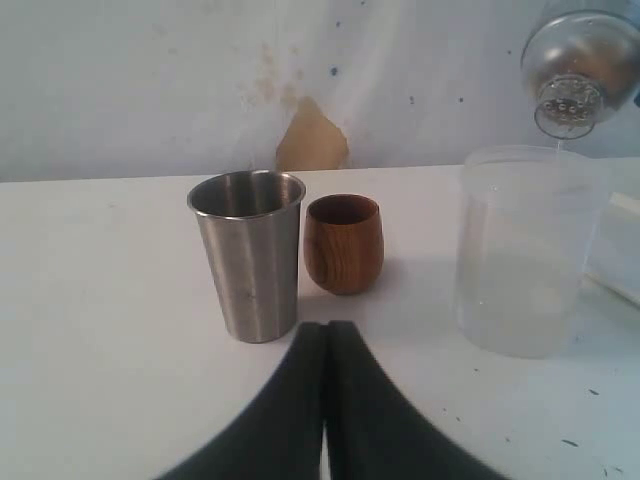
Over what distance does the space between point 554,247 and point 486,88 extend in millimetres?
439

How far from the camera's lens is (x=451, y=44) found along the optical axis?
67.1 centimetres

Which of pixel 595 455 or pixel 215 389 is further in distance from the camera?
pixel 215 389

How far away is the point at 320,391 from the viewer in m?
0.087

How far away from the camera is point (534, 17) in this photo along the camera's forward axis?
65.6 centimetres

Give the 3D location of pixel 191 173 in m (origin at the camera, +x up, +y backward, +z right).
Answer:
(0.068, -0.760, -0.195)

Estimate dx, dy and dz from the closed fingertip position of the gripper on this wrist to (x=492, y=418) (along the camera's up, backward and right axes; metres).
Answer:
(-0.103, -0.213, 0.115)

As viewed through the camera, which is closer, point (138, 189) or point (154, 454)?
point (154, 454)

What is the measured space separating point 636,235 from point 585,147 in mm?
262

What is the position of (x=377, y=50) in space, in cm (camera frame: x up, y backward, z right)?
(22.8, -67.2, 8.1)

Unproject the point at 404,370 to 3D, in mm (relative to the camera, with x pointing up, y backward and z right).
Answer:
(-116, -376, 66)

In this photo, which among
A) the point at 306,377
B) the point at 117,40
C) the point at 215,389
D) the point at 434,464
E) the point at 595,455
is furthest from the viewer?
the point at 117,40

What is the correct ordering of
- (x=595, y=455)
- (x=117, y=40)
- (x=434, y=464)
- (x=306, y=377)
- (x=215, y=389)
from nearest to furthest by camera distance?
(x=434, y=464) → (x=306, y=377) → (x=595, y=455) → (x=215, y=389) → (x=117, y=40)

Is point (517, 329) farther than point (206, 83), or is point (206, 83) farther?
point (206, 83)

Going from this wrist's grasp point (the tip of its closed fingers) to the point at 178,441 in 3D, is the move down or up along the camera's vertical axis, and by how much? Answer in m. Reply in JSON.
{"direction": "down", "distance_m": 0.115}

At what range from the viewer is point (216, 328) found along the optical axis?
0.425 meters

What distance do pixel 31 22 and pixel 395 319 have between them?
591 millimetres

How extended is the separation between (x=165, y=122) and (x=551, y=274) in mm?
564

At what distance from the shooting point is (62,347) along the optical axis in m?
0.410

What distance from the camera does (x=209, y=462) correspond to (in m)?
0.063

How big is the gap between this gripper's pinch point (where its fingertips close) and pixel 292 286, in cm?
28.3

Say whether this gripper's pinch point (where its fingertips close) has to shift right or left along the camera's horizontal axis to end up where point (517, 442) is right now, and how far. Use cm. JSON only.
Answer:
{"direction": "right", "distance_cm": 12.5}

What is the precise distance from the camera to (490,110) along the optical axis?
2.373 feet

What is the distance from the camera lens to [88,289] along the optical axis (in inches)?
19.03

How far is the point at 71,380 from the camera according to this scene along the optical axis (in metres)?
0.377

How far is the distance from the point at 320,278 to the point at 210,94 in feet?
1.198

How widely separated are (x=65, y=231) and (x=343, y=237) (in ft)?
1.195
